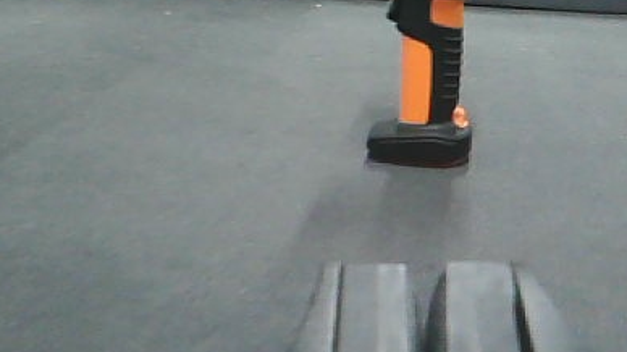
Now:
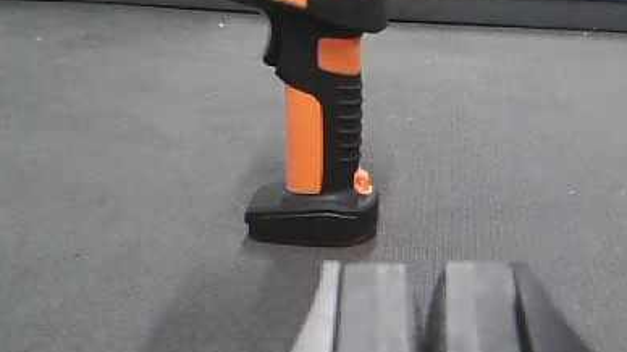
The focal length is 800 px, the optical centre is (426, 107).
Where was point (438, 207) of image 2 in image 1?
[518, 144]
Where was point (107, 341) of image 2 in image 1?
[276, 218]
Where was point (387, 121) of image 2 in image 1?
[469, 83]
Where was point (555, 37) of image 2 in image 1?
[614, 21]
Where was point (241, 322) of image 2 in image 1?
[372, 211]
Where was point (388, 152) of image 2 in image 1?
[472, 104]
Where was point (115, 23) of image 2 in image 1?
[228, 2]
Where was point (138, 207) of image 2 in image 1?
[278, 136]
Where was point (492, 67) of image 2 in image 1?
[558, 43]
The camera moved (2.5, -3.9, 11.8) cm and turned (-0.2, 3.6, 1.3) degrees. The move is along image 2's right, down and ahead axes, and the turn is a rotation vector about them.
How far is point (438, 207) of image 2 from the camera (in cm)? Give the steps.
In image 1: (518, 144)
Lens distortion: small
With the camera's turn undone = (518, 144) rotated by (0.2, -3.6, -1.3) degrees = (468, 139)
Shift in y = 139 - 207 = -68 px
Pixels from centre = 139 - 107 = 32 px
Depth = (focal length * move down - pixels from centre * move ahead) / shift = (800 * (-3.9) - 32 * 11.8) / (-68) = (-3120 - 377.6) / (-68) = -3497.6 / (-68) = 51.4 cm
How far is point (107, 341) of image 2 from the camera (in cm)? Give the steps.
In image 1: (276, 218)
Lens distortion: small
With the camera's turn undone = (276, 218) rotated by (0.2, -3.6, -1.3) degrees = (226, 221)
Shift in y = 221 - 341 = -120 px
Pixels from centre = 221 - 107 = 114 px
Depth = (focal length * move down - pixels from centre * move ahead) / shift = (800 * (-3.9) - 114 * 11.8) / (-120) = (-3120 - 1345.2) / (-120) = -4465.2 / (-120) = 37.2 cm
